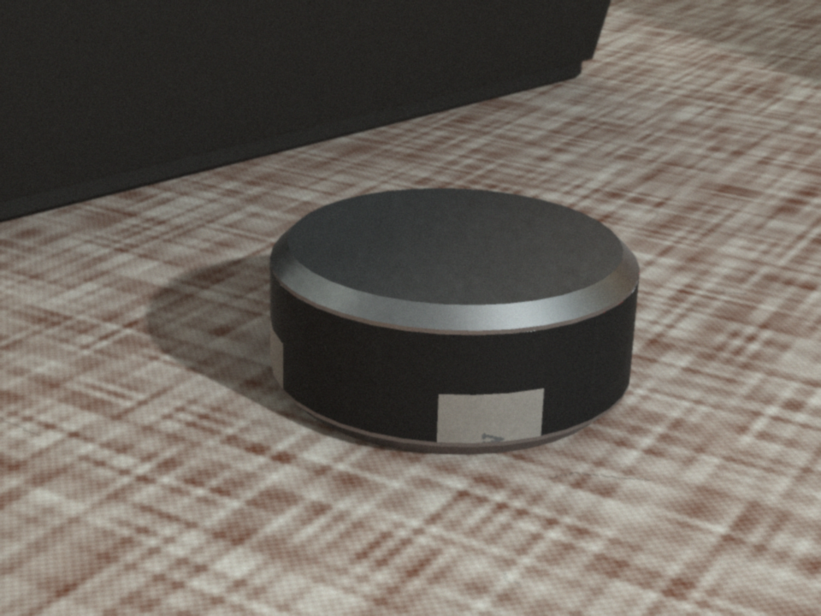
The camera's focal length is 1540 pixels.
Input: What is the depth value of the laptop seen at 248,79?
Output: 19.7 inches.
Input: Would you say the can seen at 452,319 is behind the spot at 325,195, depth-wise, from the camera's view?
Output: no
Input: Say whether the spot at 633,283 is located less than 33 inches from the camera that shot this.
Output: yes
